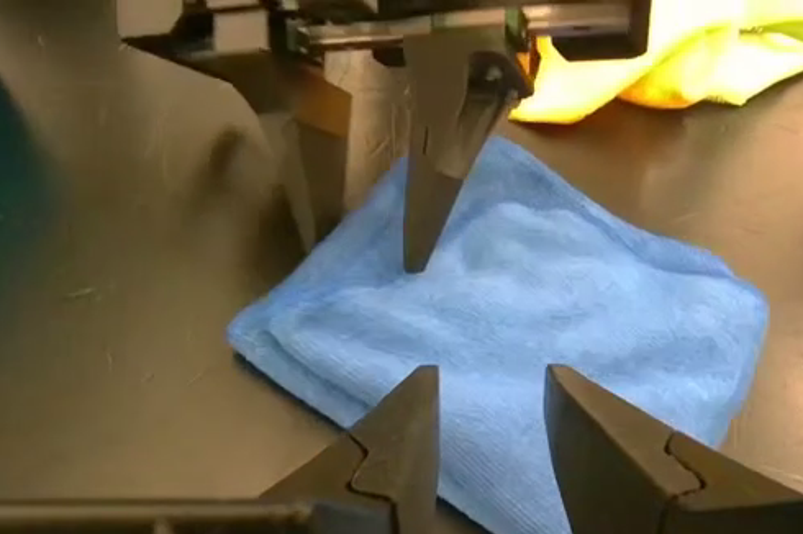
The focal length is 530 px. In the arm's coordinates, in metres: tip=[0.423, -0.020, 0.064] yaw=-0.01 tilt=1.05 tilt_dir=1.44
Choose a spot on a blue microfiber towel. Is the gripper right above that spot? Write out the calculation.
Blue microfiber towel: pixel (549, 285)
Spot straight below the gripper: (437, 501)
Error right in the image ≈ 0.042 m
Error up in the image ≈ 0.082 m
Image right, in the arm's axes = (cos(yaw), sin(yaw)) = (cos(-0.01), sin(-0.01)) = (1.000, -0.010)
Image up, in the arm's axes = (-sin(yaw), cos(yaw)) = (0.010, 1.000)
Move = error right · image right + error up · image up = 0.042 · (1.000, -0.010) + 0.082 · (0.010, 1.000) = (0.043, 0.082) m
New position = tip + move = (0.423, -0.020) + (0.043, 0.082) = (0.466, 0.062) m
Distance to move = √(0.043² + 0.082²) = 0.093 m
Lined up (within 0.02 m)? 0.093 ≥ 0.02, so no
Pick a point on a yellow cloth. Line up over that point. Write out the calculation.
Yellow cloth: pixel (731, 46)
Spot straight below the gripper: (437, 501)
Error right in the image ≈ 0.167 m
Error up in the image ≈ 0.262 m
Image right, in the arm's axes = (cos(yaw), sin(yaw)) = (cos(-0.01), sin(-0.01)) = (1.000, -0.010)
Image up, in the arm's axes = (-sin(yaw), cos(yaw)) = (0.010, 1.000)
Move = error right · image right + error up · image up = 0.167 · (1.000, -0.010) + 0.262 · (0.010, 1.000) = (0.170, 0.260) m
New position = tip + move = (0.423, -0.020) + (0.170, 0.260) = (0.593, 0.240) m
Distance to move = √(0.170² + 0.260²) = 0.311 m
Lined up before the move (within 0.02 m)? 0.311 ≥ 0.02, so no
